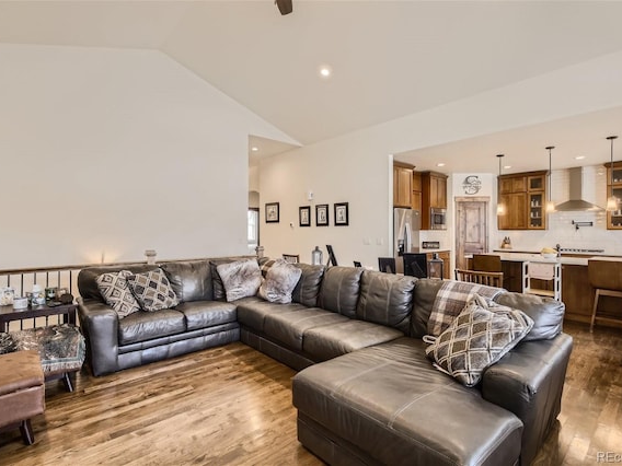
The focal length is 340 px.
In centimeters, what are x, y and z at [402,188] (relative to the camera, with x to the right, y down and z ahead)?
(160, -77, 589)

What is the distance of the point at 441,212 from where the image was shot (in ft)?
24.9

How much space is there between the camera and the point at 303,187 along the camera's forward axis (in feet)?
22.6

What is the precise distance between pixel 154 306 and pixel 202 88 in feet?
12.5

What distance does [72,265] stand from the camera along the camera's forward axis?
15.1 ft

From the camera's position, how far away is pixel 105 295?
342 centimetres

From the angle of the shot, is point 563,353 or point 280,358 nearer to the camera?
point 563,353

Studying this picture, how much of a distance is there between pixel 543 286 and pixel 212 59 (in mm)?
6065

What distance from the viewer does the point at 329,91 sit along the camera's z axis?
498cm

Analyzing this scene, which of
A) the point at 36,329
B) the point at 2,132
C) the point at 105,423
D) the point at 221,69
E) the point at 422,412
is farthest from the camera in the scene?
the point at 221,69

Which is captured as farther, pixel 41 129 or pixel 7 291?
pixel 41 129

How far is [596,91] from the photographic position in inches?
131

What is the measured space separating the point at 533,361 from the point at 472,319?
356mm

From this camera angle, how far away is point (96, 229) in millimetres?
4829

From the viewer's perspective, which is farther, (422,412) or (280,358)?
(280,358)

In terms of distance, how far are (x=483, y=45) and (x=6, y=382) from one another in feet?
15.7

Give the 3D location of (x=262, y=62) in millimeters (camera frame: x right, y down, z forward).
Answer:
(-687, -2414, 4817)

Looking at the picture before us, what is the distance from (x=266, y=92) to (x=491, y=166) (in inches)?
180

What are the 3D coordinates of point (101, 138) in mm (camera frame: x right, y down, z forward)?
(-2961, -1339, 4844)

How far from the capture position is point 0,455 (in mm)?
2015

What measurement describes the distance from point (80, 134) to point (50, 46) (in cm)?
113

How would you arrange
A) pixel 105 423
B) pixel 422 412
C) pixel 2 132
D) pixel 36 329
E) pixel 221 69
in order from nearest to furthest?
pixel 422 412 < pixel 105 423 < pixel 36 329 < pixel 2 132 < pixel 221 69

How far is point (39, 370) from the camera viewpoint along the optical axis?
2172 mm
